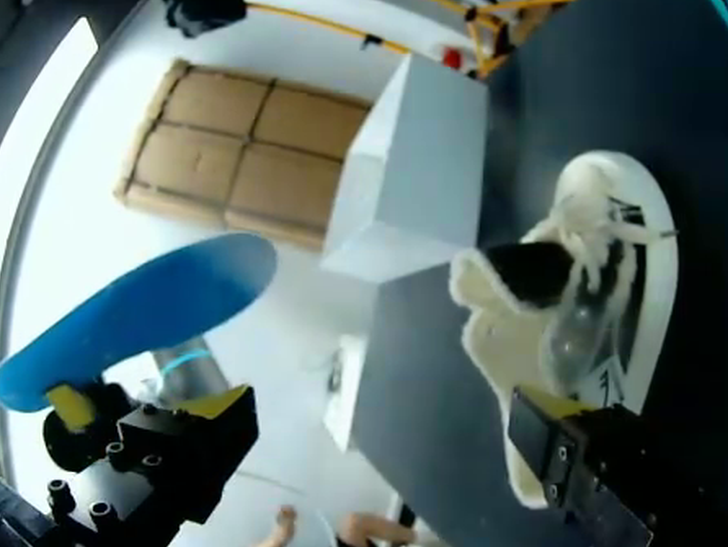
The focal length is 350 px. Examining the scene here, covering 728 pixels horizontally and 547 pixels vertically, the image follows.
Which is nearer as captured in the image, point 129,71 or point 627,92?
point 627,92

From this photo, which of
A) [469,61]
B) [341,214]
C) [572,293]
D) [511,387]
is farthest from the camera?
[469,61]

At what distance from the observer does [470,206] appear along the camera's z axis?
1.427 ft

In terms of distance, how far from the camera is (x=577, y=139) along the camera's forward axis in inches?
10.89

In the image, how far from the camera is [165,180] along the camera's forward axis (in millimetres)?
1346

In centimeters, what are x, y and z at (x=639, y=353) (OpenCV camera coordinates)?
(15.9, 4.8, 15.1)

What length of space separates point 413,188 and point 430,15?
6.546 ft

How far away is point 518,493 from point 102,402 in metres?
0.349

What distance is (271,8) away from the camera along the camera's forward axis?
3.663 feet

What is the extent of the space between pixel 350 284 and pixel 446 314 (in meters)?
1.206

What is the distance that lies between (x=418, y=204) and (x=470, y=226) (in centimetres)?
7.8

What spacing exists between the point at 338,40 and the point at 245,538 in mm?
2927

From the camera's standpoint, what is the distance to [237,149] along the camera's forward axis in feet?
4.732

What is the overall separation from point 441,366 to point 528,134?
0.315 m

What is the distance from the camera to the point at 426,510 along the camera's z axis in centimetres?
36.3

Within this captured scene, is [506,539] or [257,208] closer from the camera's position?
[506,539]

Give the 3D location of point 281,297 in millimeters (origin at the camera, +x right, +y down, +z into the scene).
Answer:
(-383, 113, 1575)

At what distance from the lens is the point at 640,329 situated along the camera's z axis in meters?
0.153

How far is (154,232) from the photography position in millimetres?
1435

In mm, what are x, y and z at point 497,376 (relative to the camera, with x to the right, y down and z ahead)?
(88, 69, 211)

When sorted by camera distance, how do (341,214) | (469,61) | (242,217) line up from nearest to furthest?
(341,214), (242,217), (469,61)

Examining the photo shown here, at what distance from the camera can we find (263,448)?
4.854 feet
